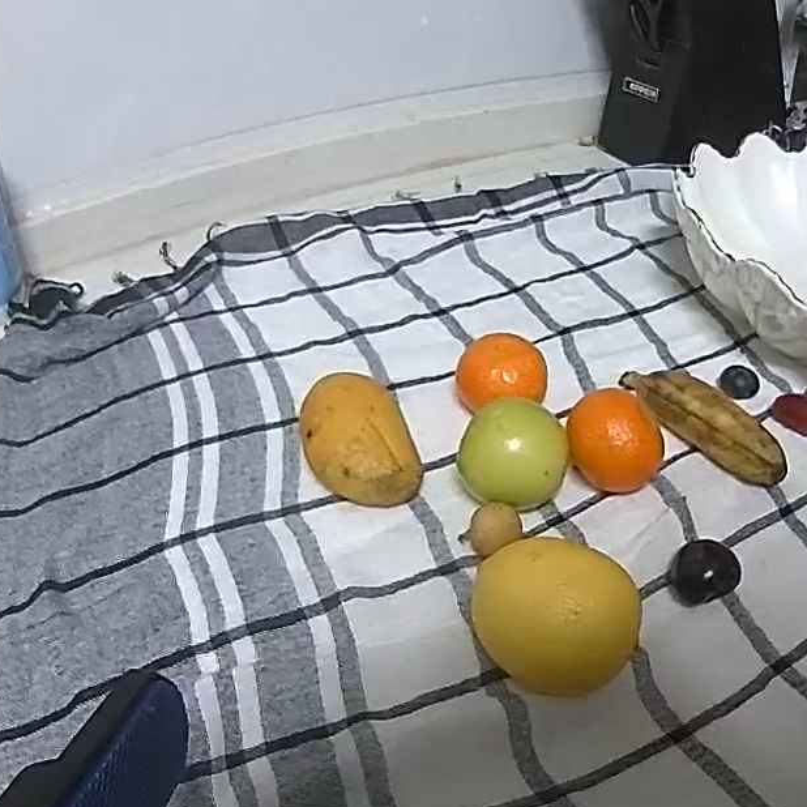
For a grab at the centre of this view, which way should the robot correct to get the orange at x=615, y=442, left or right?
right
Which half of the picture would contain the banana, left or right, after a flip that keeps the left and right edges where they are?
right
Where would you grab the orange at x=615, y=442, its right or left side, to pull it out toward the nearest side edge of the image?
right
